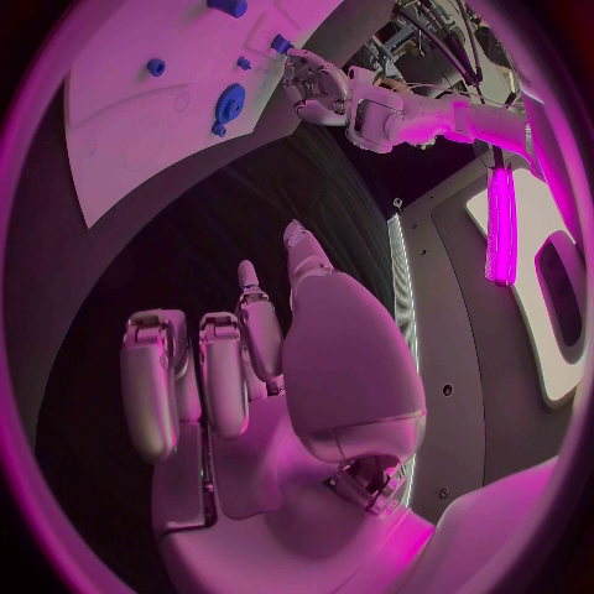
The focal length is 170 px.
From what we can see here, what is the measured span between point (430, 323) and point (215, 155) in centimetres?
214.5

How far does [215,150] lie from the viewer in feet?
0.94

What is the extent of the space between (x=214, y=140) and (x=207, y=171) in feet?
0.29

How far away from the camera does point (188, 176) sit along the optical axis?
264 millimetres

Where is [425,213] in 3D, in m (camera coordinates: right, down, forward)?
(2.242, -1.117, 2.149)

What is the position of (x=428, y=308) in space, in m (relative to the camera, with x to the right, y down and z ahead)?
(1.601, 0.120, 1.564)

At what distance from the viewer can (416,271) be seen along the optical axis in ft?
6.30

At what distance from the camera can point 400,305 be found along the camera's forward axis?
193.4 centimetres

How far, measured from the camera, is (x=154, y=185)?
18.5 centimetres

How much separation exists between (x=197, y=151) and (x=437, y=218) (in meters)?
2.97

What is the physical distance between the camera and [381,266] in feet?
6.31

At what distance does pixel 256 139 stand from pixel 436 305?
212.8 centimetres

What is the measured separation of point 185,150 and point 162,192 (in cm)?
7.3

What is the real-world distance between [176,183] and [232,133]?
145 mm

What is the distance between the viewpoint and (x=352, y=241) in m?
1.44

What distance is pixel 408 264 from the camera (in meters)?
2.09

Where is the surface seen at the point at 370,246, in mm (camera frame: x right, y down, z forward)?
(910, -457, 1777)

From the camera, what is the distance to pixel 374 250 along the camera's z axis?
1843 millimetres
